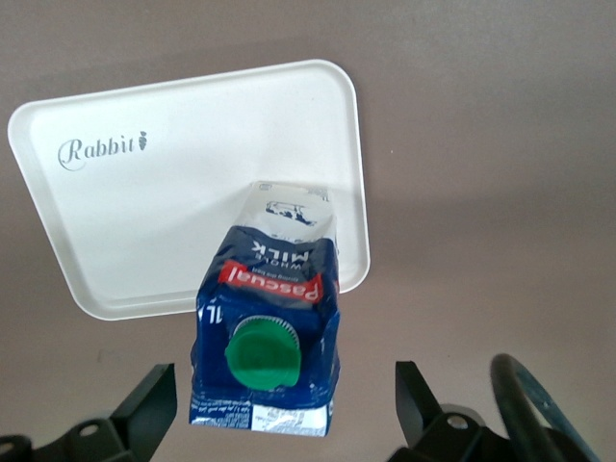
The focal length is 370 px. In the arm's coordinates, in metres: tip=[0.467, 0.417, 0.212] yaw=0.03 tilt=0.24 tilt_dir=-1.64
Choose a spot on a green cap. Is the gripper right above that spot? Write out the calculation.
Green cap: at (264, 355)
Spot straight below the gripper: (286, 365)
Offset right in the picture ≈ -0.010 m
Offset up in the picture ≈ 0.003 m
Picture right, in the arm's axes = (cos(yaw), sin(yaw)) = (cos(0.03), sin(0.03)) = (1.000, 0.030)
Picture up, in the arm's axes = (-sin(yaw), cos(yaw)) = (-0.030, 1.000)
Move = offset right · picture right + offset up · picture up = -0.010 · (1.000, 0.030) + 0.003 · (-0.030, 1.000) = (-0.010, 0.003) m
Target = tip + move = (0.467, 0.417) + (-0.010, 0.003) = (0.457, 0.420) m
Distance to move = √((-0.010)² + 0.003²) = 0.010 m
Lined up (within 0.02 m)? 0.010 < 0.02, so yes
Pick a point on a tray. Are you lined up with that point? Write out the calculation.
Tray: at (140, 173)
Spot straight below the gripper: (286, 365)
Offset right in the picture ≈ -0.150 m
Offset up in the picture ≈ 0.047 m
Picture right, in the arm's axes = (cos(yaw), sin(yaw)) = (cos(0.03), sin(0.03)) = (1.000, 0.030)
Picture up, in the arm's axes = (-sin(yaw), cos(yaw)) = (-0.030, 1.000)
Move = offset right · picture right + offset up · picture up = -0.150 · (1.000, 0.030) + 0.047 · (-0.030, 1.000) = (-0.151, 0.043) m
Target = tip + move = (0.467, 0.417) + (-0.151, 0.043) = (0.316, 0.460) m
Distance to move = √((-0.151)² + 0.043²) = 0.157 m
Lined up (within 0.02 m)? 0.157 ≥ 0.02, so no
